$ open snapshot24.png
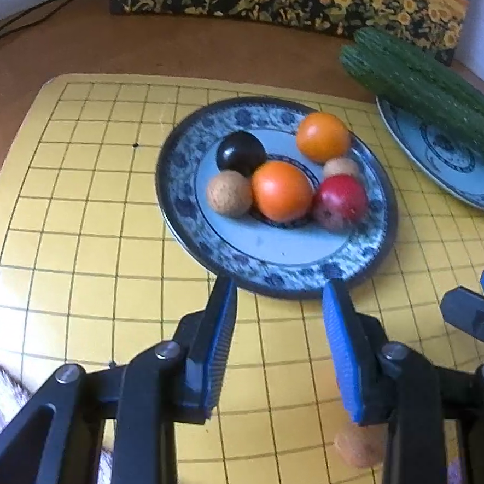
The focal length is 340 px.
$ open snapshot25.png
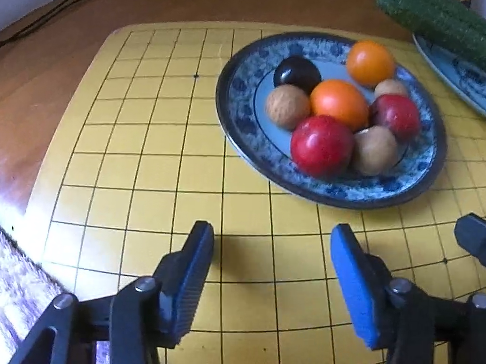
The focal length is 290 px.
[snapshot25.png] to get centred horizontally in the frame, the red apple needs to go left.
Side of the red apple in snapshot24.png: right.
